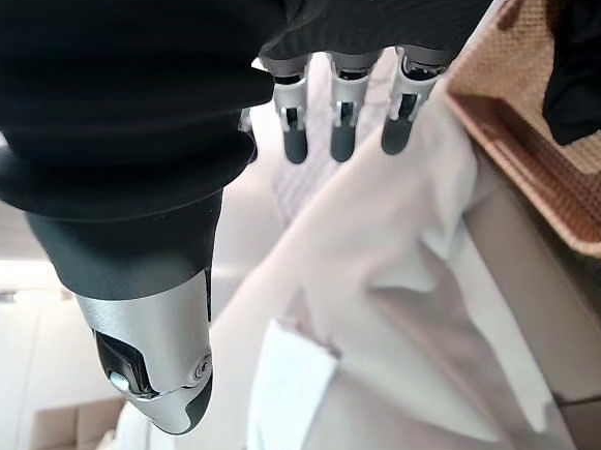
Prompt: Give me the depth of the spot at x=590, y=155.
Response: 389 millimetres

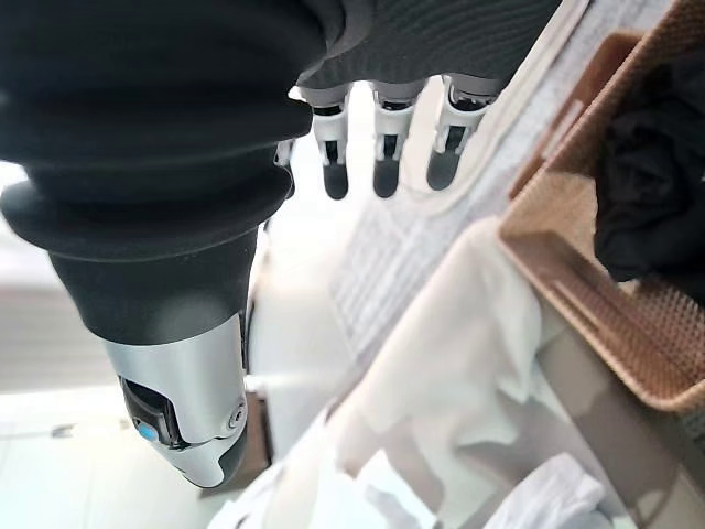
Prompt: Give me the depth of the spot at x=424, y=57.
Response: 104 millimetres

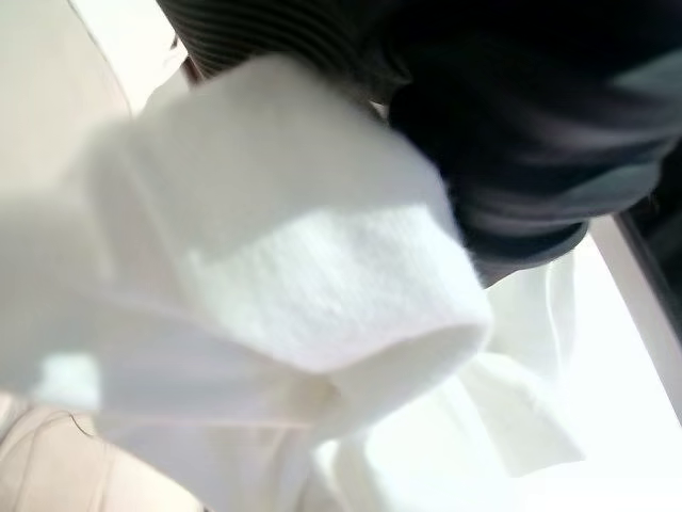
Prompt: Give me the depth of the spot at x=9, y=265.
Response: 68 millimetres

